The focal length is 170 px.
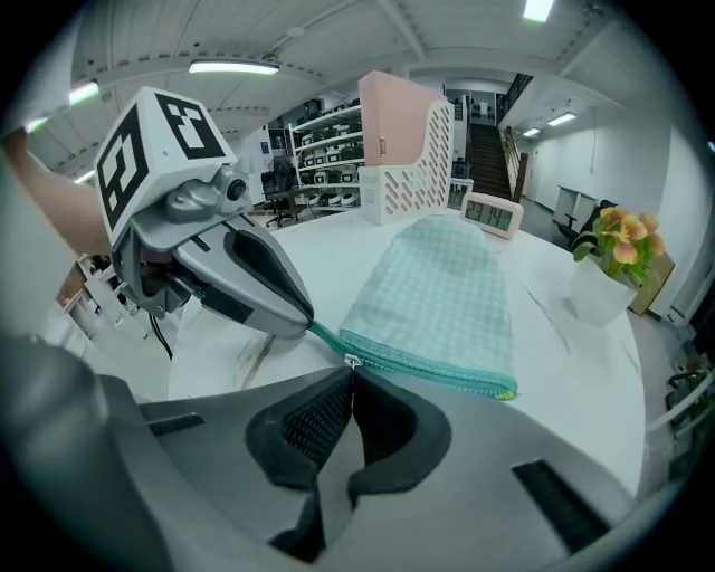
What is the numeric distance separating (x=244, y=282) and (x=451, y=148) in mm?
546

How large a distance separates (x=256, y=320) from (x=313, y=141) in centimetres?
381.5

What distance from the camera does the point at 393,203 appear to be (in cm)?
35.0

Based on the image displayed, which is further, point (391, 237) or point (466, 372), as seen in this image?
point (391, 237)

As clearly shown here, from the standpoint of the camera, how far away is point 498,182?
296.8cm

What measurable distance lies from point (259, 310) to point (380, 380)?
8.3 centimetres

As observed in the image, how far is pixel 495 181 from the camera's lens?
9.862 ft

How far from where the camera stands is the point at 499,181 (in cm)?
294.5

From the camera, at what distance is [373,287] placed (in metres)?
0.146

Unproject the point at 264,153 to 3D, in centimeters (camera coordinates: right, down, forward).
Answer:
(-267.0, -377.6, 385.3)

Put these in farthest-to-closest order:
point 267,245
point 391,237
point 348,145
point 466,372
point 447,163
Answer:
1. point 348,145
2. point 447,163
3. point 391,237
4. point 267,245
5. point 466,372

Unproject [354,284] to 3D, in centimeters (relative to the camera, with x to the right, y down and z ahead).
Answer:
(-0.1, 0.2, 20.1)

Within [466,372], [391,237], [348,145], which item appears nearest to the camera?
[466,372]

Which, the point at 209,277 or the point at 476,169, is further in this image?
the point at 476,169

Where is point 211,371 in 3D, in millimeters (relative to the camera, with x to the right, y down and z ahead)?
(-129, 80, 113)

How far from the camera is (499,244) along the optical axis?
0.266 metres

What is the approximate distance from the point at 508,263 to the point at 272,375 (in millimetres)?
341

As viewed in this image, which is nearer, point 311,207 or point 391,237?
point 391,237

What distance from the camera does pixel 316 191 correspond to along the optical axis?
3.414 meters

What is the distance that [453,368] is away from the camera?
0.332 ft

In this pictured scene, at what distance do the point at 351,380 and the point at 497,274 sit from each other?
0.161 meters

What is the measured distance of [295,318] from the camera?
0.113 metres

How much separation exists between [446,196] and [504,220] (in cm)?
20.3
